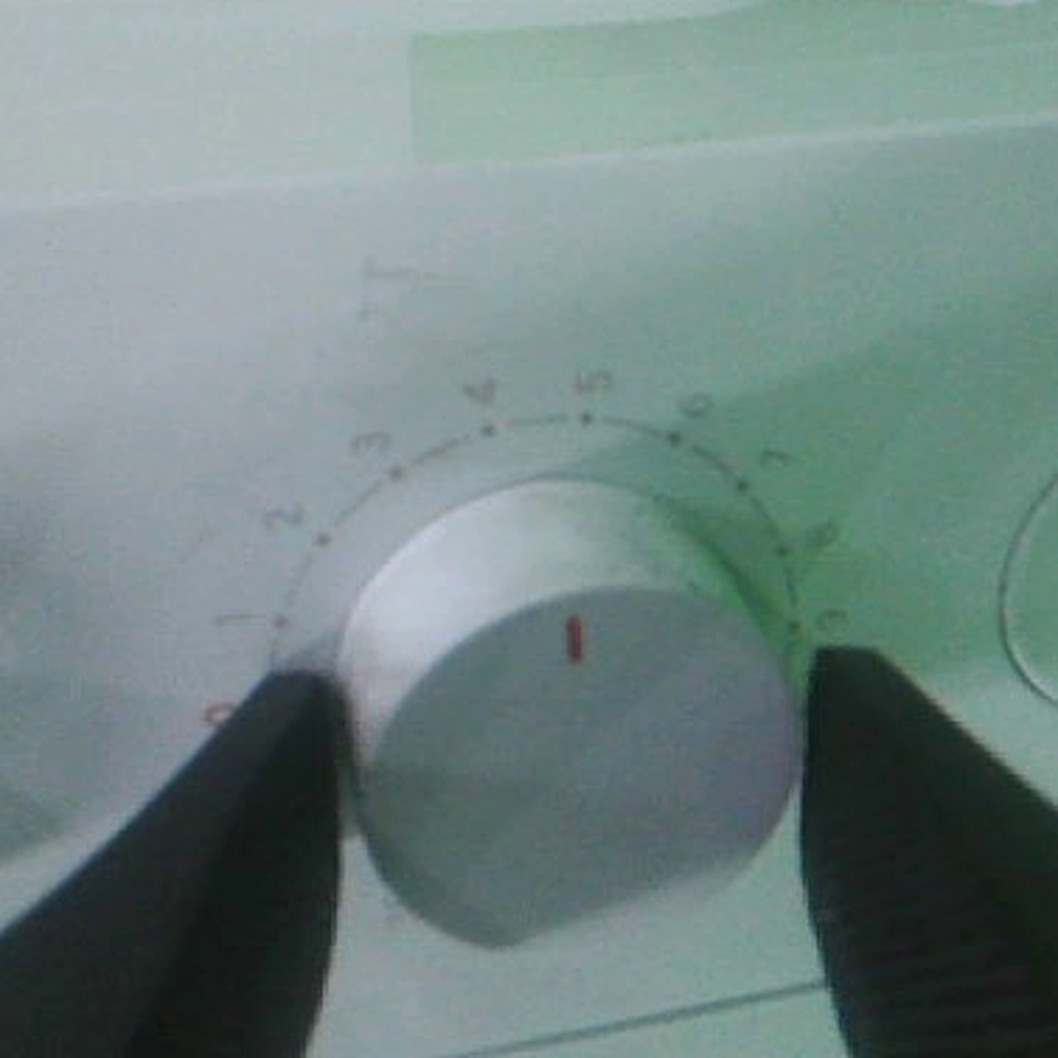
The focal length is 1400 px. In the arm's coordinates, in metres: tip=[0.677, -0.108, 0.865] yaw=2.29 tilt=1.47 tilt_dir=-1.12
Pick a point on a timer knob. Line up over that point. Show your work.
Timer knob: pixel (557, 669)
Spot straight below the gripper: (539, 765)
Gap right in the picture ≈ 0.011 m
Gap up in the picture ≈ 0.011 m
Picture right, in the arm's axes = (cos(yaw), sin(yaw)) = (cos(2.29), sin(2.29)) = (-0.659, 0.752)
Picture up, in the arm's axes = (-sin(yaw), cos(yaw)) = (-0.752, -0.659)
Move = gap right * picture right + gap up * picture up = 0.011 * (-0.659, 0.752) + 0.011 * (-0.752, -0.659) = (-0.016, 0.001) m
Goal = tip + move = (0.677, -0.108) + (-0.016, 0.001) = (0.661, -0.107) m
Length of the move = sqrt((-0.016)^2 + 0.001^2) = 0.016 m
Lined up already (within 0.02 m)? 0.016 < 0.02, so yes
